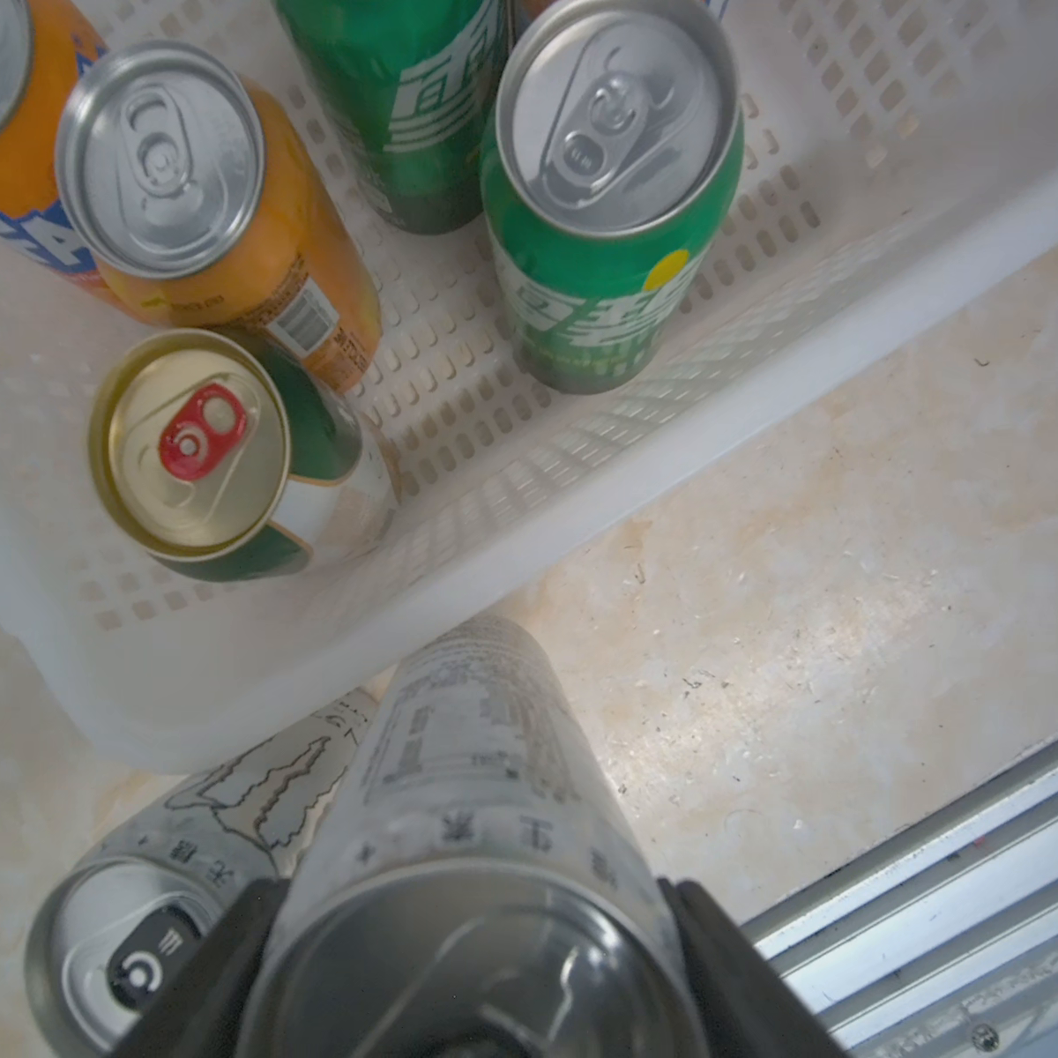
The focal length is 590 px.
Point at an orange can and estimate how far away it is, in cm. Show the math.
Pixel: (190, 185)
Opposite edges: (111, 287), (317, 173)
Size in the image = √((317 - 111)² + (287 - 173)²) = 235 px
Actual size ≈ 6.1 cm
Depth = focal length × actual size / size in the image = 590 × 6.1 / 235 = 15.3 cm
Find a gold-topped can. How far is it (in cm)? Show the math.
Pixel: (243, 475)
Opposite edges: (154, 556), (314, 378)
Size in the image = √((314 - 154)² + (556 - 378)²) = 239 px
Actual size ≈ 5.9 cm
Depth = focal length × actual size / size in the image = 590 × 5.9 / 239 = 14.6 cm
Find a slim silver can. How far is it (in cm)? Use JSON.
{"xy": [155, 883], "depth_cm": 13.2}
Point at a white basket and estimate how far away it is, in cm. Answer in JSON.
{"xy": [949, 126], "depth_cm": 18.9}
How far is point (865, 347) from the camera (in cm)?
14.4
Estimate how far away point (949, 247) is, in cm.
14.2
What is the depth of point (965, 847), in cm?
24.6
